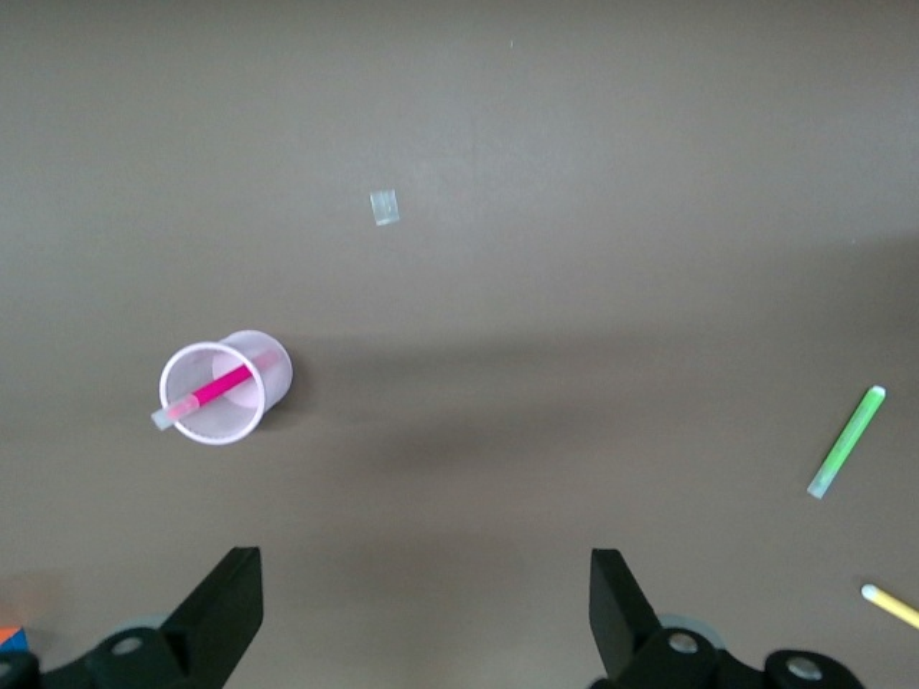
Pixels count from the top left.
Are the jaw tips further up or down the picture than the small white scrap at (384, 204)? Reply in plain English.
In the picture, the jaw tips appear further down.
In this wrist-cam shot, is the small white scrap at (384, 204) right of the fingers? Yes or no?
no
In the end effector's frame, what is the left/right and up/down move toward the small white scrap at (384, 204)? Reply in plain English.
The in-plane displacement from the gripper axis to the small white scrap at (384, 204) amounts to 6.7 cm left and 17.0 cm up.
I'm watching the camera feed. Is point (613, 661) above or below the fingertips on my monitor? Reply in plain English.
Point (613, 661) appears below the fingertips in the image.
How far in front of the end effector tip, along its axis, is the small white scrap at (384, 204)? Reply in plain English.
Depth-wise, along the approach, the small white scrap at (384, 204) lies in front of the fingers by 38.8 cm.
